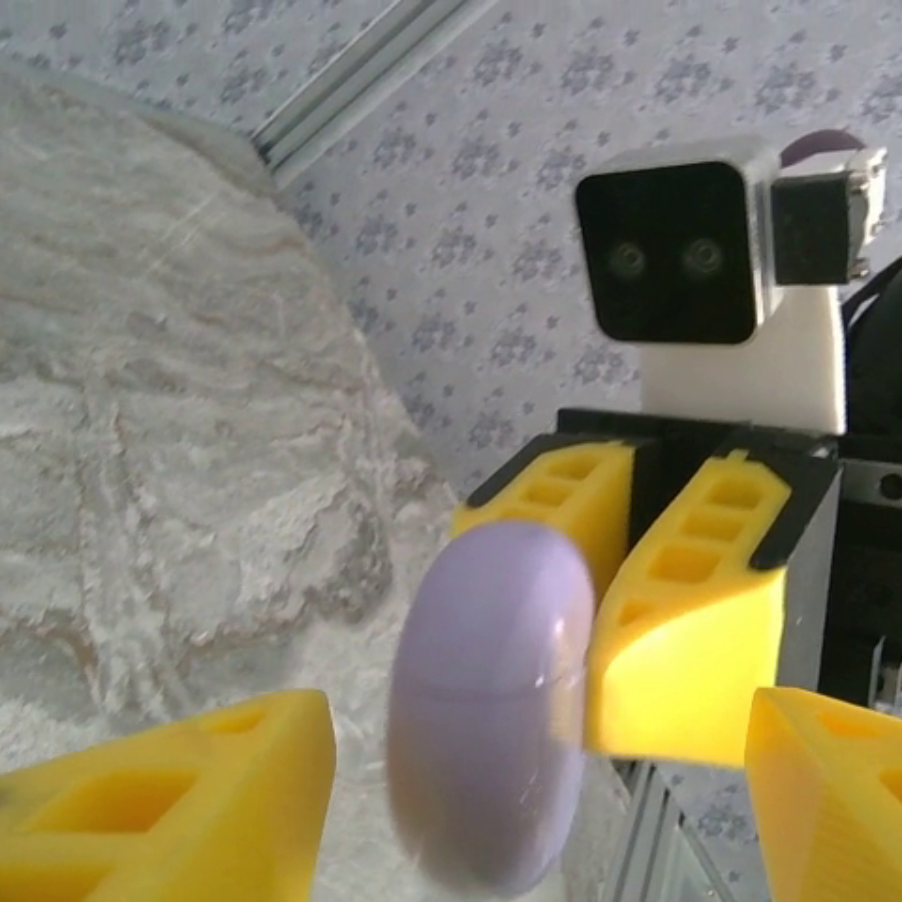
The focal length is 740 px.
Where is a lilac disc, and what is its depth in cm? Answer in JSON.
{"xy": [487, 694], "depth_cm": 8.6}
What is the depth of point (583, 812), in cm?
61.8
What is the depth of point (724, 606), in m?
0.10
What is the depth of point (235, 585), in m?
0.42
